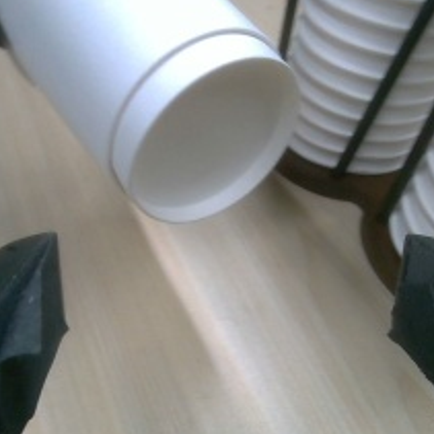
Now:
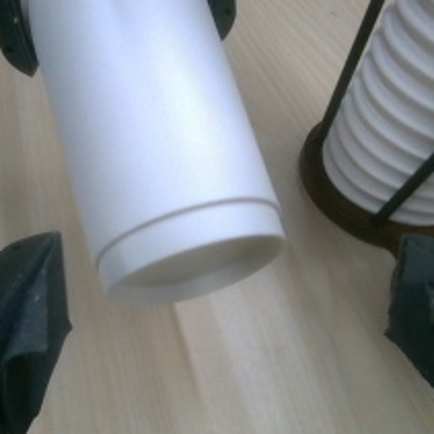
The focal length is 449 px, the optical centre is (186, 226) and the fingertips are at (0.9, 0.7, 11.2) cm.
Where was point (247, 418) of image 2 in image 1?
[237, 373]
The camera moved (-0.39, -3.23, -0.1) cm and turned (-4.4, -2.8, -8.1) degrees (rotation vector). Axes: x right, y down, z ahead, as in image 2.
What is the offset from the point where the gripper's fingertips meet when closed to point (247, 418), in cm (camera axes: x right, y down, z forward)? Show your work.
Match in image 1: (237, 373)
Lens distortion: small
With the camera's turn undone = (237, 373) rotated by (4.4, 2.8, 8.1) degrees = (239, 344)
Disparity in y = 344 − 418 = -74 px
Pixels from centre = 344 − 226 = 118 px
Depth = (focal length × move down − pixels from centre × move ahead) ÷ disparity = (449 × (-3.23) − 118 × (-0.1)) ÷ (-74) = (-1450.27 − (-11.8)) ÷ (-74) = -1438.47 ÷ (-74) = 19.4 cm
Right of the camera = (x − centre x) × depth ÷ focal length = (247 − 186) × 19.4 ÷ 449 = 2.6 cm
Down from the camera = (y − centre y) × depth ÷ focal length = (418 − 226) × 19.4 ÷ 449 = 8.3 cm
Offset = (right, down, depth) − fingertips = (2.6, 8.3, 19.4) − (0.9, 0.7, 11.2) = (1.7, 7.6, 8.2) cm
Between the fingers? no
